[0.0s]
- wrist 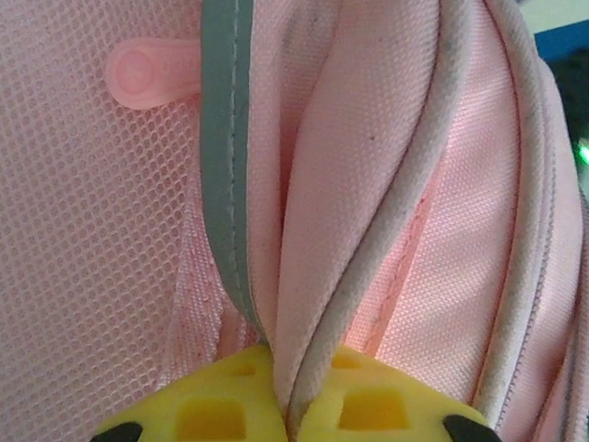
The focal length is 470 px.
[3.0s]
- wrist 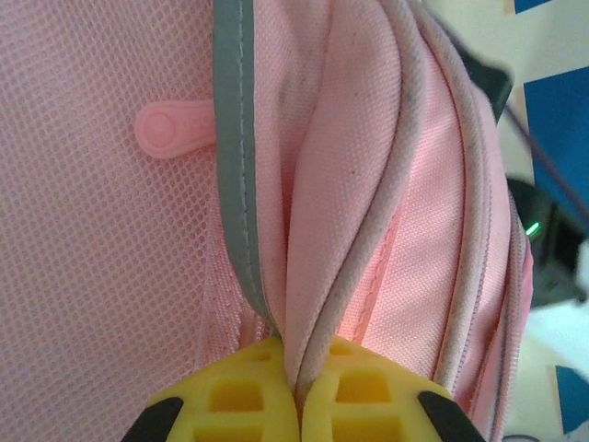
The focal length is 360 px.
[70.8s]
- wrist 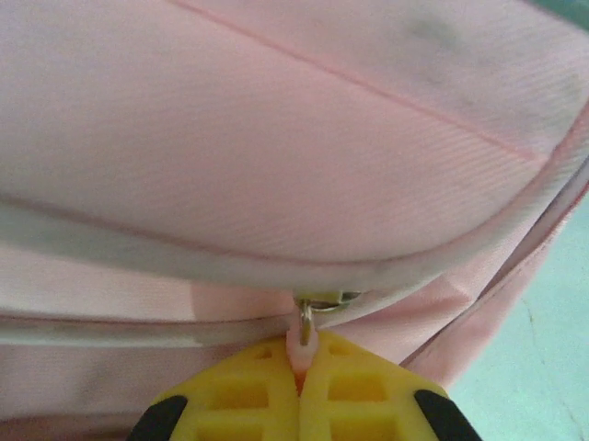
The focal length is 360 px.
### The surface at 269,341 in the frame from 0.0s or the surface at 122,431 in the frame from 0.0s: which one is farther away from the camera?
surface at 269,341 in the frame from 0.0s

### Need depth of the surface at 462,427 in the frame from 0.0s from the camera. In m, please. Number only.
0.063

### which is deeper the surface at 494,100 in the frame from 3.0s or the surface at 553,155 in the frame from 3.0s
surface at 553,155 in the frame from 3.0s

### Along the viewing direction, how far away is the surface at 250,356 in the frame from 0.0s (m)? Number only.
0.085

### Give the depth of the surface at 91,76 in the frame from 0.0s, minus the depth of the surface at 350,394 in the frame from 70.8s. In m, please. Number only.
0.037

